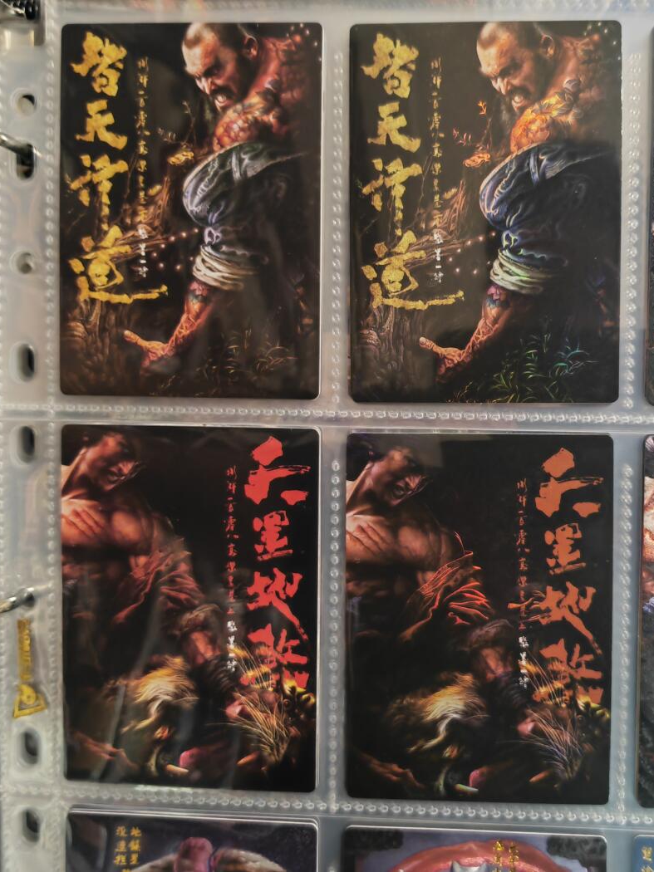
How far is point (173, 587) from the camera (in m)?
0.228
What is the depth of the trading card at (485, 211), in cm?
22.0
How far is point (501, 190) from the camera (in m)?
0.220
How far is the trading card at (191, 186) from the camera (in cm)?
22.4
